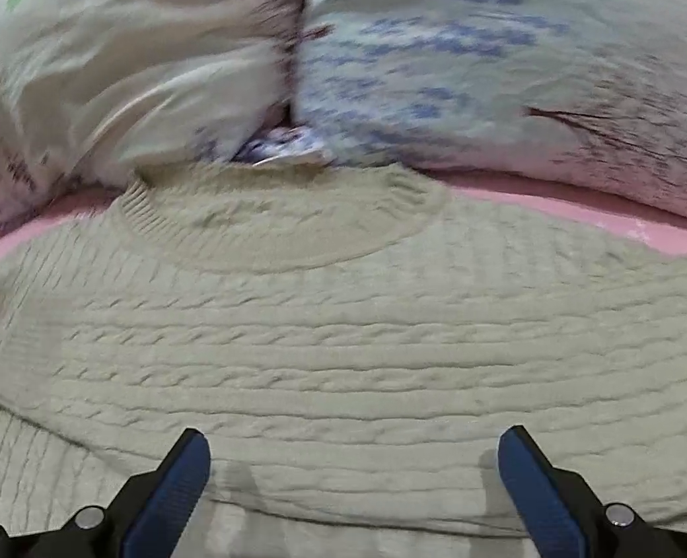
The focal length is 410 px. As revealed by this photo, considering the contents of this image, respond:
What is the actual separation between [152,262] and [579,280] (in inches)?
9.02

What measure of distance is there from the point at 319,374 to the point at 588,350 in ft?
0.369

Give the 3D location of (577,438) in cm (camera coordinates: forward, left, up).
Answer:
(11.9, -8.4, -5.5)

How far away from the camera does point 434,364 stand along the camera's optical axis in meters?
0.151

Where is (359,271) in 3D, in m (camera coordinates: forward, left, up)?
(0.193, -0.007, 0.004)

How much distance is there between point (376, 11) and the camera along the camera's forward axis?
201mm

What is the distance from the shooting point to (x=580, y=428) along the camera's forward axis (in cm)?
12.2

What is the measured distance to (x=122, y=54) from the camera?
212mm

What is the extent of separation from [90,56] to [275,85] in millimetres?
135

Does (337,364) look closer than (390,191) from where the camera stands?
Yes

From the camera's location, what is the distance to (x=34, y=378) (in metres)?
0.165

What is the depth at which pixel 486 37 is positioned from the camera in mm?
183

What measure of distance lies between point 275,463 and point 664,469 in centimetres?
14.4

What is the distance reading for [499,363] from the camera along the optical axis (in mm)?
148

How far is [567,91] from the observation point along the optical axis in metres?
0.183

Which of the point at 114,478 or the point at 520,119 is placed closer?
the point at 114,478
